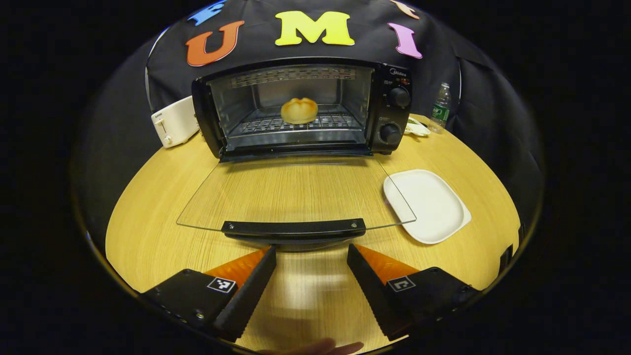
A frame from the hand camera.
The camera is separated from pixel 379,230 by 164 millimetres.
Comparing pixel 320,149 with pixel 230,251, the object at greater depth is pixel 320,149.
The camera is separated from pixel 373,119 by 206 millimetres.
